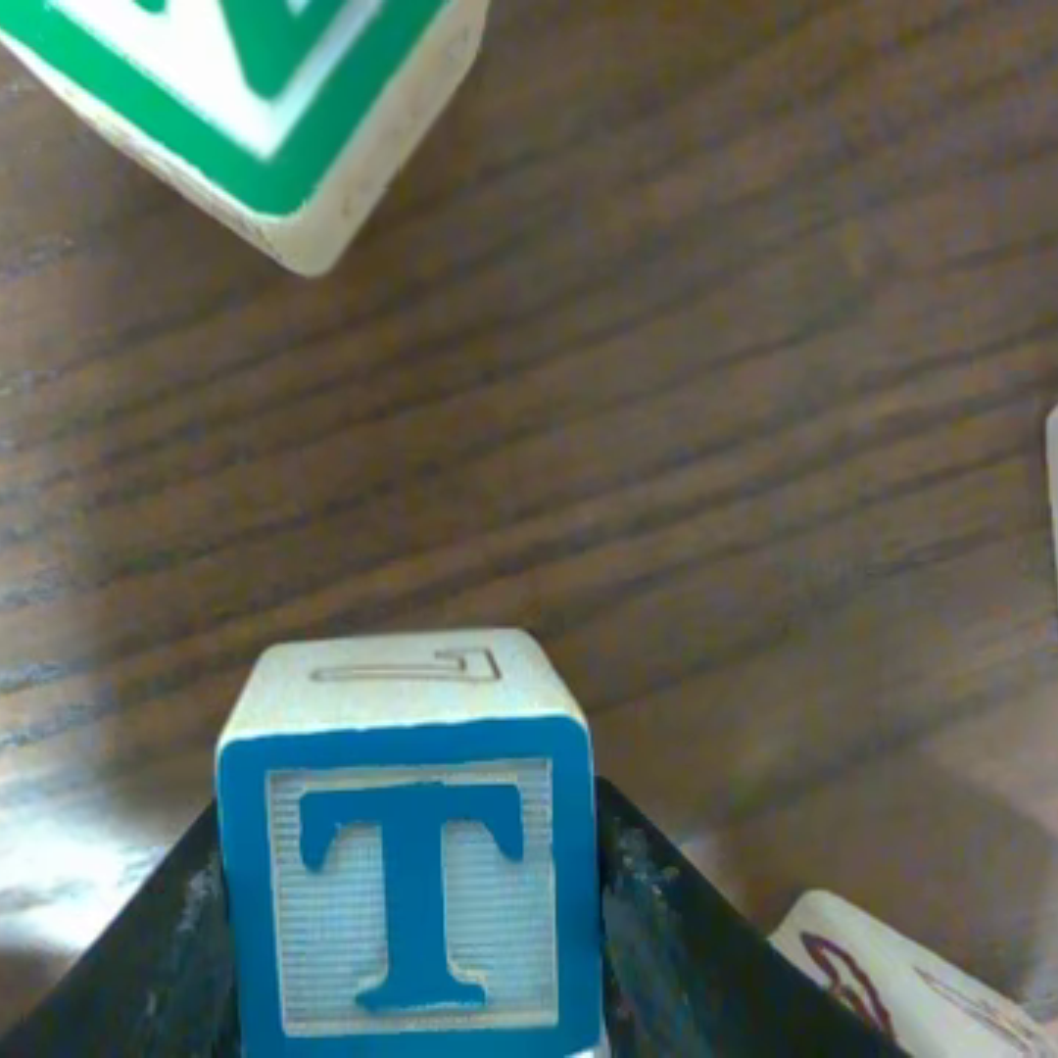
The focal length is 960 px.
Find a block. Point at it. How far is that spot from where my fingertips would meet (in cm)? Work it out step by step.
Where the fingertips would meet: at (388, 875), depth ≈ 9.5 cm
Block: at (404, 747), depth ≈ 7.8 cm
Forward = object depth - fingertip depth = 7.8 - 9.5 = -1.7 cm
Right of the fingertips ≈ 0.1 cm
Down from the fingertips ≈ -1.7 cm
Straight-line distance = √(forward² + right² + down²) = √((-1.7)² + 0.1² + (-1.7)²) = 2.4 cm
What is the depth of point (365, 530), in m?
0.103
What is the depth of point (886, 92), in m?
0.098
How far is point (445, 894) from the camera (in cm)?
7.9
